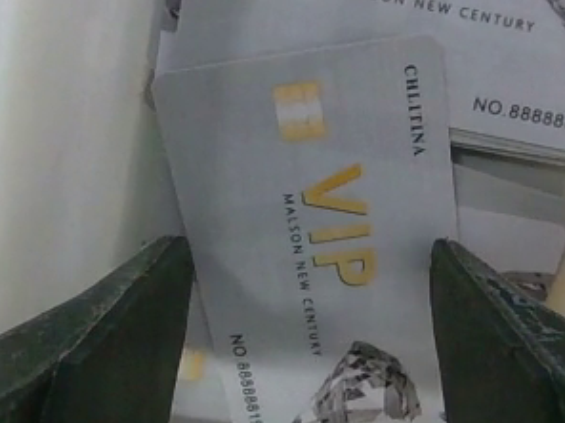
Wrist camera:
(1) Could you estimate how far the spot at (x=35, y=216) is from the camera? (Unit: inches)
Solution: 6.4 inches
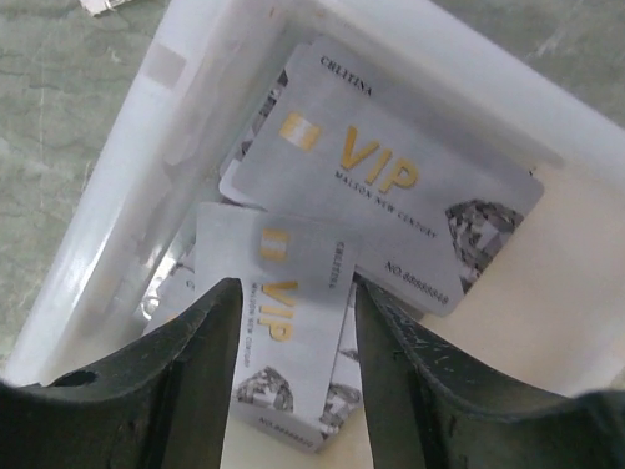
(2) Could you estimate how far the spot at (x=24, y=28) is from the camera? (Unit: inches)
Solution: 6.6 inches
